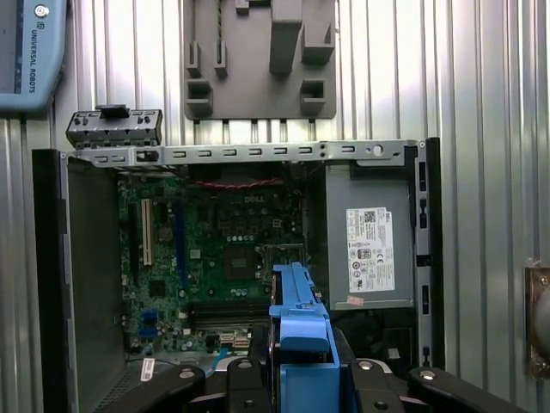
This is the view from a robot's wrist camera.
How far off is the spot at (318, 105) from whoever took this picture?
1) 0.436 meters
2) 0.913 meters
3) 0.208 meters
1
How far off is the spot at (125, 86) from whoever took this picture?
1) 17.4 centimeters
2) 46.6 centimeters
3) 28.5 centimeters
2
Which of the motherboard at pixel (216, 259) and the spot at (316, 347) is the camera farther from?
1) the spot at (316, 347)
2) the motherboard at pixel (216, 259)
2
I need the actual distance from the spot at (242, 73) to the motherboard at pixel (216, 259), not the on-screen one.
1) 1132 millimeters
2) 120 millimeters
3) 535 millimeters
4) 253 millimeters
4
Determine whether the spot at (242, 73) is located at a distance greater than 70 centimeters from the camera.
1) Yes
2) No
2
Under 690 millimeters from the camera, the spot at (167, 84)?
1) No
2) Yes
2
